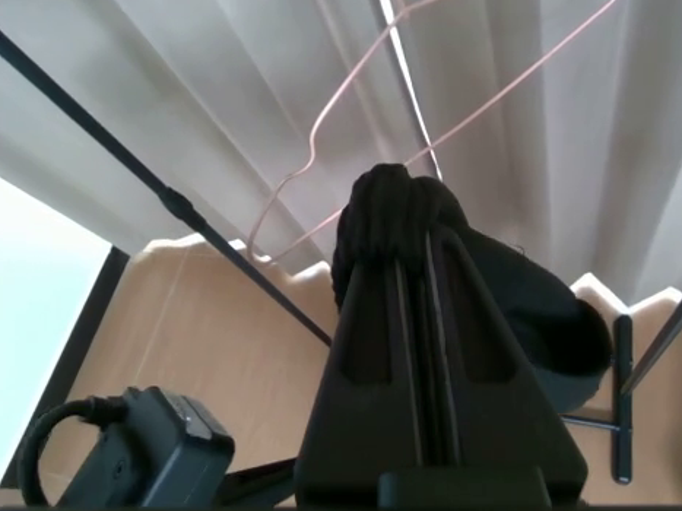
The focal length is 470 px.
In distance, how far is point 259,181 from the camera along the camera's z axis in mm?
1051

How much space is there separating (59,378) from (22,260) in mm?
420

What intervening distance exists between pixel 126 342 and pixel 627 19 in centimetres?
173.3

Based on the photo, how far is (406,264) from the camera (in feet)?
0.350

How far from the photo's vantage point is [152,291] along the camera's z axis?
1.815m

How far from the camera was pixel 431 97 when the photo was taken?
71.1cm

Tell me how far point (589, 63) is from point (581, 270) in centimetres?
64.1

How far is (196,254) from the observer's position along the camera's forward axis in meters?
1.837

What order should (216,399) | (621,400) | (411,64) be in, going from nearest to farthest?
1. (411,64)
2. (621,400)
3. (216,399)

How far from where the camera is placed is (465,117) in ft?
2.462

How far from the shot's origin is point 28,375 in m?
1.663

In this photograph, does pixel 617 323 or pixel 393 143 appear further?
pixel 617 323

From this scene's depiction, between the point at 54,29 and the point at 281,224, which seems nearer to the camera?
the point at 54,29

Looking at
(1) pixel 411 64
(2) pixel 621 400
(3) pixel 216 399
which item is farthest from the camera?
(3) pixel 216 399

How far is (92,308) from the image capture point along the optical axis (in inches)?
70.56

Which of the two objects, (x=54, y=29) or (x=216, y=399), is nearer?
(x=54, y=29)

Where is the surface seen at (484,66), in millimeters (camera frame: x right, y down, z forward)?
(203, -267, 648)

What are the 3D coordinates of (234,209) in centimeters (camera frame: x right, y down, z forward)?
(-26.2, -11.5, 119.6)

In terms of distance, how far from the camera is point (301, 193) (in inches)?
41.22

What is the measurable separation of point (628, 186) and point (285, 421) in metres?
1.068

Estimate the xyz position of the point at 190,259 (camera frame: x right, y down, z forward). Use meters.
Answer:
(-0.567, 0.014, 1.833)

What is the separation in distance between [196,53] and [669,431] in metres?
1.266

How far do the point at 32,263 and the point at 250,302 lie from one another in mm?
750
